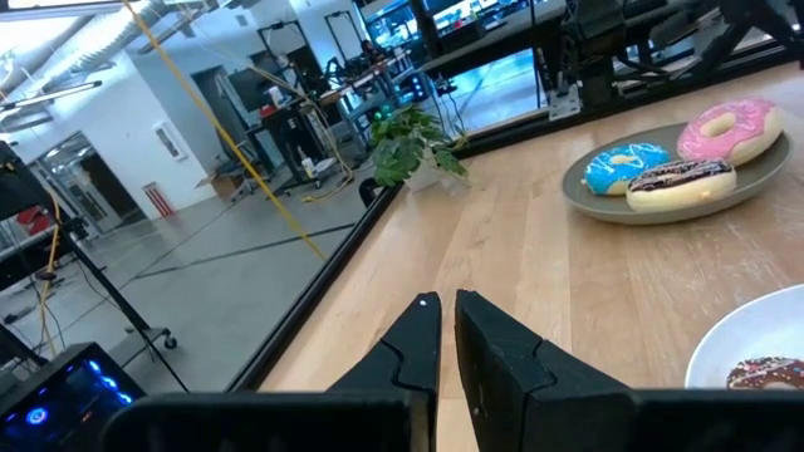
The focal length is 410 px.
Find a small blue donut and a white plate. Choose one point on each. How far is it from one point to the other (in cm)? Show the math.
Small blue donut: pixel (626, 161), depth ≈ 41.5 cm
White plate: pixel (760, 332), depth ≈ 23.2 cm
Difference in the image plane ≈ 13.1 cm
Depth difference = 41.5 - 23.2 = 18.3 cm
Distance = √(difference in the image plane² + depth difference²) = √(13.1² + 18.3²) = 22.5 cm
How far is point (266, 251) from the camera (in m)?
3.405
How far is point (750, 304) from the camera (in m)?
0.239
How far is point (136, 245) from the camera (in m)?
4.821
